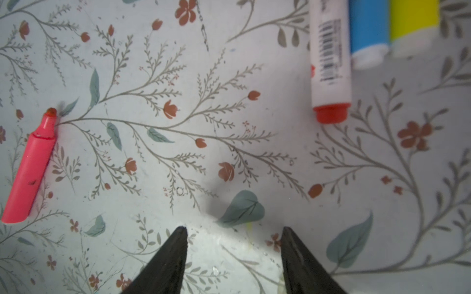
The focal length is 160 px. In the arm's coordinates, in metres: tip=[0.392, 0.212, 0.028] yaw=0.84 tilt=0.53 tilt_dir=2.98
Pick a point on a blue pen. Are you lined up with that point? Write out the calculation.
Blue pen: at (368, 28)
Where the gripper would land: (237, 226)
Offset right in the image ≈ 0.063 m
Offset up in the image ≈ 0.096 m
Image right, in the arm's axes = (cos(yaw), sin(yaw)) = (cos(0.84), sin(0.84)) = (0.667, 0.745)
Image up, in the arm's axes = (-sin(yaw), cos(yaw)) = (-0.745, 0.667)
Move = offset right · image right + offset up · image up = 0.063 · (0.667, 0.745) + 0.096 · (-0.745, 0.667) = (-0.029, 0.111) m
Target = tip + move = (0.392, 0.212) + (-0.029, 0.111) = (0.363, 0.323) m
Length of the move = √((-0.029)² + 0.111²) = 0.115 m
Lined up (within 0.02 m)? 0.115 ≥ 0.02, so no
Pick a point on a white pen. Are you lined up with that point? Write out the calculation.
White pen: at (329, 58)
Where the gripper would land: (237, 226)
Offset right in the image ≈ 0.048 m
Offset up in the image ≈ 0.086 m
Image right, in the arm's axes = (cos(yaw), sin(yaw)) = (cos(0.84), sin(0.84)) = (0.667, 0.745)
Image up, in the arm's axes = (-sin(yaw), cos(yaw)) = (-0.745, 0.667)
Move = offset right · image right + offset up · image up = 0.048 · (0.667, 0.745) + 0.086 · (-0.745, 0.667) = (-0.032, 0.093) m
Target = tip + move = (0.392, 0.212) + (-0.032, 0.093) = (0.360, 0.305) m
Length of the move = √((-0.032)² + 0.093²) = 0.098 m
Lined up (within 0.02 m)? 0.098 ≥ 0.02, so no
